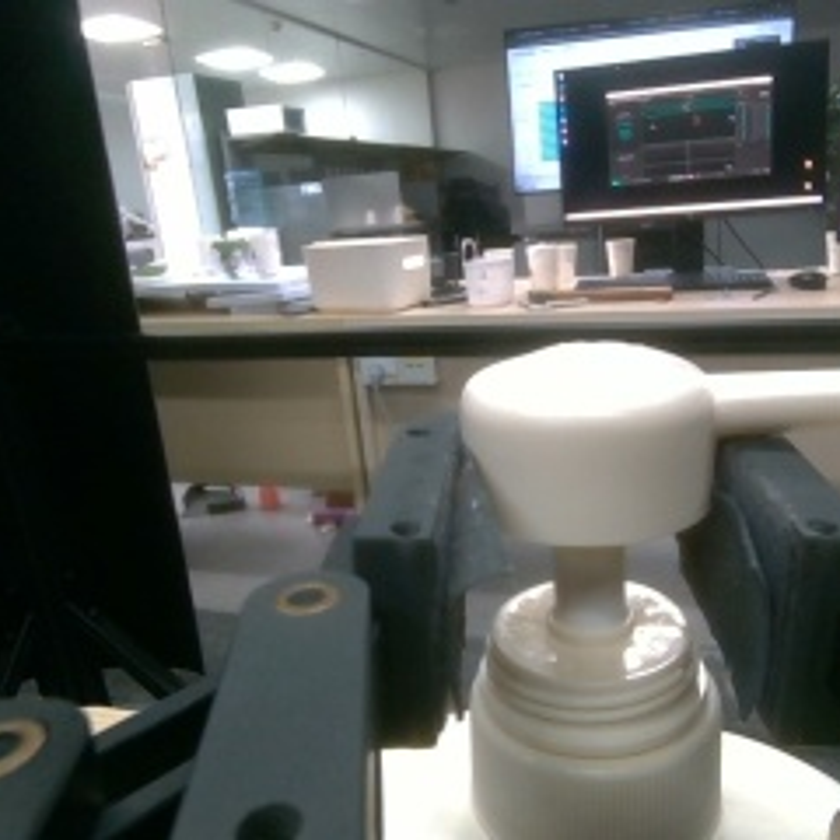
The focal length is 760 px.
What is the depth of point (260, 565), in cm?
218.6
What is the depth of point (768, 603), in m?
0.078
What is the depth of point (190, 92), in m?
3.860
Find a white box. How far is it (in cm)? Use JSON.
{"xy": [369, 271], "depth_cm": 161.6}
